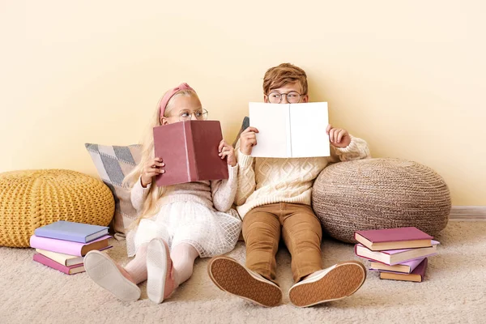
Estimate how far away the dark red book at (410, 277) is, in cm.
146.2
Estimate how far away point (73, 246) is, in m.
1.641
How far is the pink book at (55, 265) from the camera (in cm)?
163.9
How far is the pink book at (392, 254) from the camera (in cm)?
147.0
